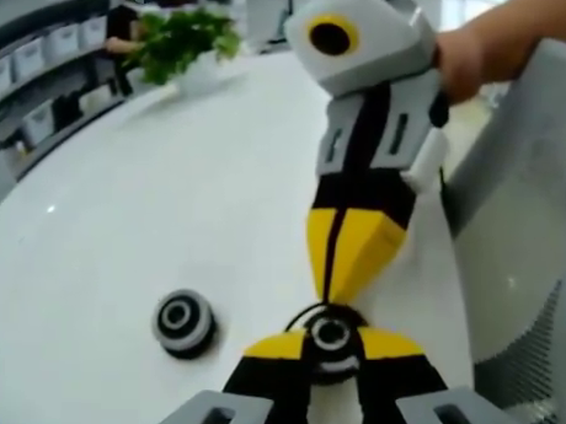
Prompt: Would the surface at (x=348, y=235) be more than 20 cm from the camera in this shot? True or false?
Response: false

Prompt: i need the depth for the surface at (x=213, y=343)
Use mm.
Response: The camera is 145 mm from the surface at (x=213, y=343).

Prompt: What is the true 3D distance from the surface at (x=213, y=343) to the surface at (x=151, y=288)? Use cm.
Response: 7.5 cm

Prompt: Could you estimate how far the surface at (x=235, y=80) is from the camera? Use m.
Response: The depth is 0.811 m.

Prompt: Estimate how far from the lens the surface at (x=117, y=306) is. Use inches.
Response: Roughly 6.8 in from the viewpoint.

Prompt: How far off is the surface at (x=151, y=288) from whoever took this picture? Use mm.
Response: Around 184 mm.

